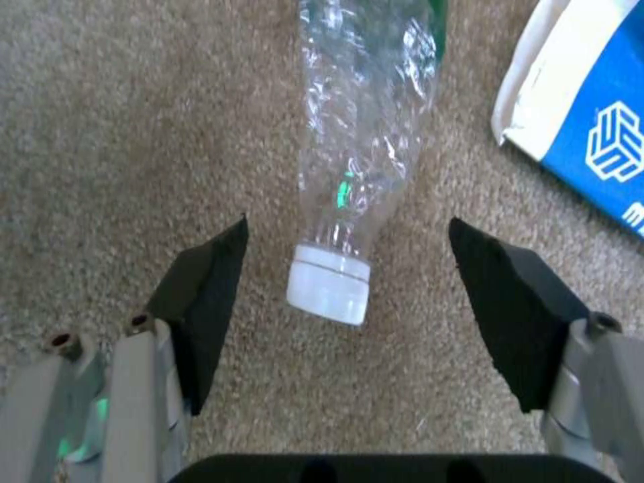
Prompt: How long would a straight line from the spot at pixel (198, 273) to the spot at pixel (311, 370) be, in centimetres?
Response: I get 7.4 cm.

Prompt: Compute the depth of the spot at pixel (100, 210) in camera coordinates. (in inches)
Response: Looks like 5.9 in.

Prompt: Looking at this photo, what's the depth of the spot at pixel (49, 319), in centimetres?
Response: 14.1 cm.

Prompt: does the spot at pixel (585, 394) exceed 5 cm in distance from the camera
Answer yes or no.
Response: Yes.

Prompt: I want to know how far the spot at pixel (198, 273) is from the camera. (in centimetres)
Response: Somewhere near 9.4 cm.

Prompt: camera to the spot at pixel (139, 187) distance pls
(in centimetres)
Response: Its depth is about 15.3 cm.

